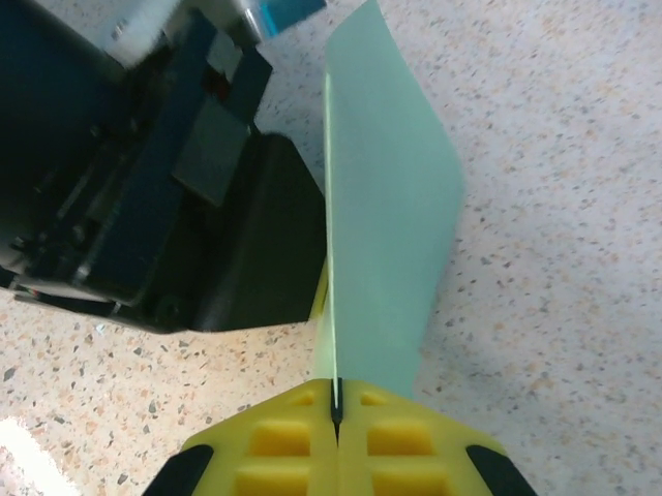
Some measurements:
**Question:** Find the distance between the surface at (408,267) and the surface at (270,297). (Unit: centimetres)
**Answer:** Somewhere around 6.8 centimetres.

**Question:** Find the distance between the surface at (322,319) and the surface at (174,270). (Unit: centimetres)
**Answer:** Somewhere around 8.0 centimetres.

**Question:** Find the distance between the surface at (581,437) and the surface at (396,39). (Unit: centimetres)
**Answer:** Somewhere around 22.1 centimetres.

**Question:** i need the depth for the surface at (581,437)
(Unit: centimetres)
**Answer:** That's 15.5 centimetres.

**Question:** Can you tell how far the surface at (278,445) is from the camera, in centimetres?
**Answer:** About 7.0 centimetres.

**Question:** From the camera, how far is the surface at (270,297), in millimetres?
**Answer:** Estimated at 113 millimetres.

